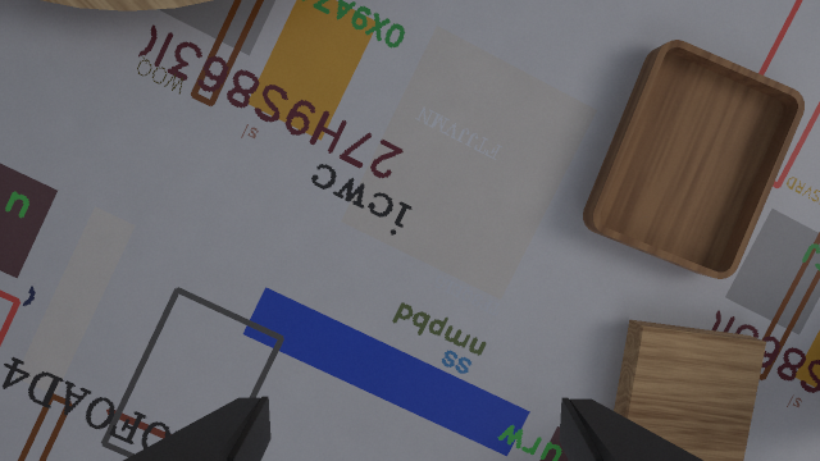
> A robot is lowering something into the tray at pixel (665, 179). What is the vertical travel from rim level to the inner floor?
About 8 mm
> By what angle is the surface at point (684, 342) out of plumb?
About 90 degrees
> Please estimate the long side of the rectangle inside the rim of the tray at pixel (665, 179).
About 75 mm
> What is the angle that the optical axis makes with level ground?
About 85 degrees
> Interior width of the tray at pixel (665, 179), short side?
About 58 mm
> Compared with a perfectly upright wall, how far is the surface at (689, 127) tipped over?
About 90 degrees
